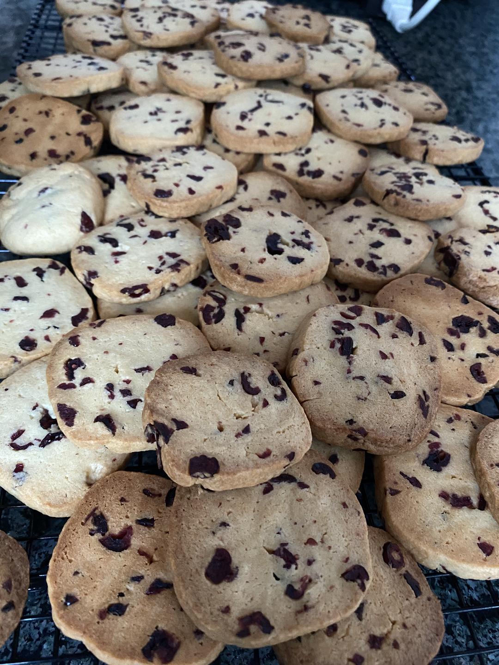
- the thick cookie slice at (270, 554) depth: 18.6 cm
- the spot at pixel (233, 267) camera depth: 23.8 cm
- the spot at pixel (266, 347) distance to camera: 23.7 cm
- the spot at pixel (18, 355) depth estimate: 23.3 cm
